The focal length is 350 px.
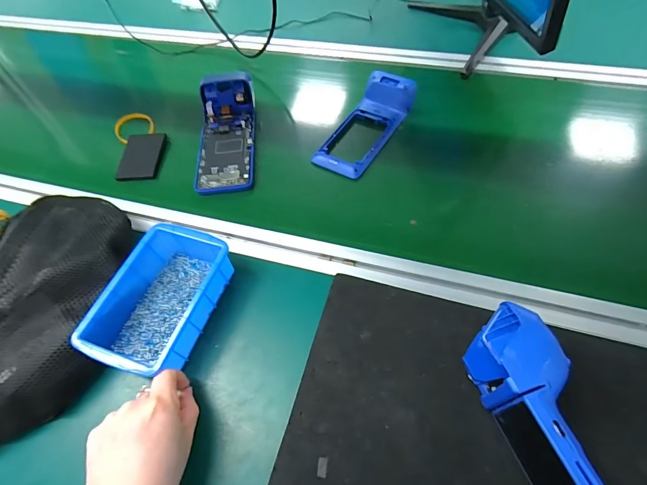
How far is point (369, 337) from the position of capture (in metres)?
0.349

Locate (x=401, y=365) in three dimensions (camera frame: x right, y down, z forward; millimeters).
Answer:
(74, 117, 332)

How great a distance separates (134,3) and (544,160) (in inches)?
62.07

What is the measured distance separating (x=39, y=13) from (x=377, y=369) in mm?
1691

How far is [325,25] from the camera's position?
717 millimetres

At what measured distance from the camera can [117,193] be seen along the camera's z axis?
1.425m

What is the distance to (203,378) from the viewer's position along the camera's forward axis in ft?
1.153

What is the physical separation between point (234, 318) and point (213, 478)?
0.480ft

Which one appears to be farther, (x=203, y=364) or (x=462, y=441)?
(x=203, y=364)

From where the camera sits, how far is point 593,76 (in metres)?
0.509

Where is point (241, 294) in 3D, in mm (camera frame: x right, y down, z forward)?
(-93, 59, 401)

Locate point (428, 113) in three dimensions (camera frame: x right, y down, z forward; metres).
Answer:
(0.233, -0.287, 0.782)

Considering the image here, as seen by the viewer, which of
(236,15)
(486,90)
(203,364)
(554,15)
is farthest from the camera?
(236,15)

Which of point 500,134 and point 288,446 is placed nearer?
point 288,446

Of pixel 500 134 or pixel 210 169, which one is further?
pixel 500 134

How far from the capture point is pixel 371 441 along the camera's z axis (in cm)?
30.2

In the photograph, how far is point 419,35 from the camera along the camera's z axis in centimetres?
69.2

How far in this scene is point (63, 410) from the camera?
0.342m

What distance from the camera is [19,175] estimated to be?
1.276 meters

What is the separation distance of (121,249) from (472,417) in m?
0.395

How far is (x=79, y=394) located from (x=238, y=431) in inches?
6.57

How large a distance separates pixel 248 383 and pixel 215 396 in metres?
0.033

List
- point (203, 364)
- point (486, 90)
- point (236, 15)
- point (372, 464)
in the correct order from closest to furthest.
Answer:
point (372, 464) < point (203, 364) < point (486, 90) < point (236, 15)
